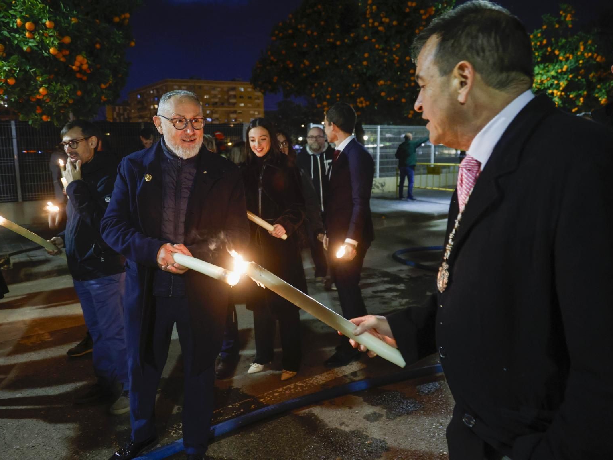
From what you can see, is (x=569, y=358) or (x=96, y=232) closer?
(x=569, y=358)

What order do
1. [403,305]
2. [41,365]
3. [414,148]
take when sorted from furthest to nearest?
[414,148]
[403,305]
[41,365]

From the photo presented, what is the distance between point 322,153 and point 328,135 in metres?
1.94

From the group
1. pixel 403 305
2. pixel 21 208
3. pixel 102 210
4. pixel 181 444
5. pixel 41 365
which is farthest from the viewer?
pixel 21 208

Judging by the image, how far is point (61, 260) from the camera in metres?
8.46

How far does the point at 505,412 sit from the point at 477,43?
3.21ft

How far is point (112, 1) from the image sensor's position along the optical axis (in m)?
7.95

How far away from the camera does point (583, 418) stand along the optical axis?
3.46 ft

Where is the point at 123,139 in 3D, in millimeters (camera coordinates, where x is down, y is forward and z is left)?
(-2476, 12755, 4977)

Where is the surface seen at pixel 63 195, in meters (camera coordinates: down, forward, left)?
(-0.38, 5.10, 2.65)

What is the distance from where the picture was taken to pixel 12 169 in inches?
451

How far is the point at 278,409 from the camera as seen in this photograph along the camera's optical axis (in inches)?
134

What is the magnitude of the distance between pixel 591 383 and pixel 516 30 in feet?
2.91

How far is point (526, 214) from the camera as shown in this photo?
112cm

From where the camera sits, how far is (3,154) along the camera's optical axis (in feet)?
37.1

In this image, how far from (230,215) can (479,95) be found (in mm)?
2041

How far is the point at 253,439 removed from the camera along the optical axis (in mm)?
3174

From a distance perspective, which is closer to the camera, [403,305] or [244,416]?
[244,416]

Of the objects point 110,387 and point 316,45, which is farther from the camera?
point 316,45

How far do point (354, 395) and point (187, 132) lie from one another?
2.37 m

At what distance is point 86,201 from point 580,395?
3.32 meters

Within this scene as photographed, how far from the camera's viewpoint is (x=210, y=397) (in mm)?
2928

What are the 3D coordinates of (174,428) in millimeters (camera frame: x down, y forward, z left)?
(1418, 3351, 942)
